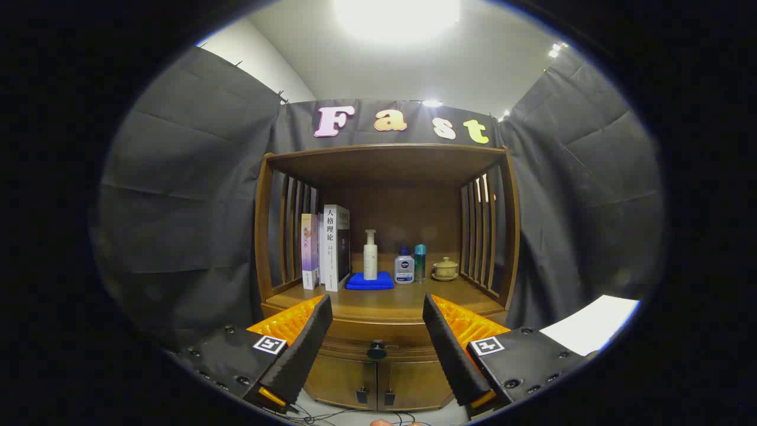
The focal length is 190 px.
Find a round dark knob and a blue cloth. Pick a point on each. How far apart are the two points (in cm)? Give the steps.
Round dark knob: pixel (377, 344), depth ≈ 29.9 cm
Blue cloth: pixel (382, 283), depth ≈ 52.0 cm
Difference in the image plane ≈ 7.0 cm
Depth difference = 52.0 − 29.9 = 22.1 cm
Total distance = √(difference in the image plane² + depth difference²) = √(7.0² + 22.1²) = 23.2 cm
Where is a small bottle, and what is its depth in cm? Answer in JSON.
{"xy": [403, 262], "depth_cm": 56.4}
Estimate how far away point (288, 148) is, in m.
1.071
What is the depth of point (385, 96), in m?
2.078
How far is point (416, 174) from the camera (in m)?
0.538
